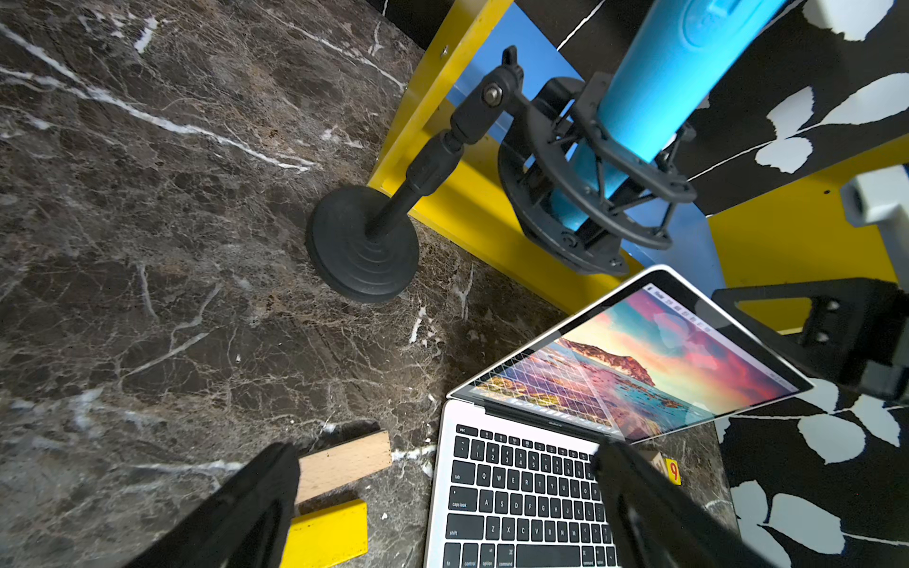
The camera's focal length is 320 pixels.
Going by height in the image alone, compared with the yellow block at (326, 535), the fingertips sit higher.
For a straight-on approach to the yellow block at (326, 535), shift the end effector 79 mm left and 150 mm down.
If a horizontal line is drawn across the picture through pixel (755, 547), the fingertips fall above it.
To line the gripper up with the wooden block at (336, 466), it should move 78 mm left and 127 mm down.
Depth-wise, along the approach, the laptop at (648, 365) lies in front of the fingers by 127 mm.
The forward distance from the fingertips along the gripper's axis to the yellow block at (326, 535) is 53 mm.
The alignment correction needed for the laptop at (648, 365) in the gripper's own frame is 156 mm right and 81 mm down.
